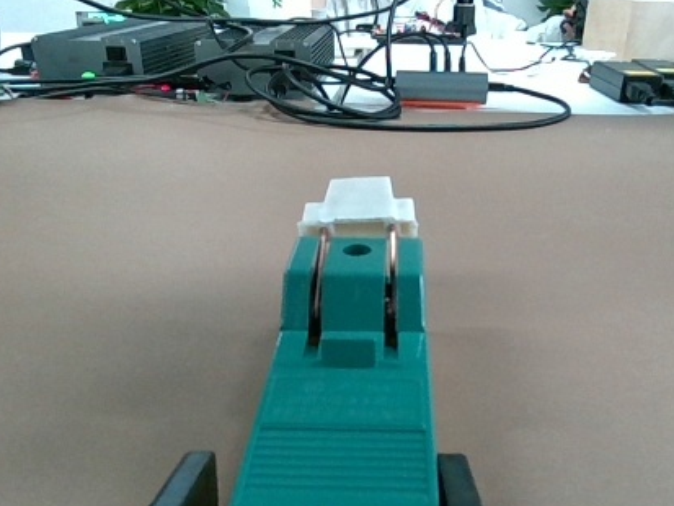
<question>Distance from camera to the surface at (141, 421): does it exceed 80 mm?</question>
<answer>Yes.</answer>
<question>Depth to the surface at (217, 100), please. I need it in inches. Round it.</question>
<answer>Around 26 in.</answer>
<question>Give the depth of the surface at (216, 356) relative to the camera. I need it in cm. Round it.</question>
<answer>Around 23 cm.</answer>
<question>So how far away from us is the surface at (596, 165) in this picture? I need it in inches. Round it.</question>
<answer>Around 17 in.</answer>
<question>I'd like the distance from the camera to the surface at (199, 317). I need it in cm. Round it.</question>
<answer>Around 26 cm.</answer>
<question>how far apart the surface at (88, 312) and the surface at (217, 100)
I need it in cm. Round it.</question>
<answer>Around 43 cm.</answer>
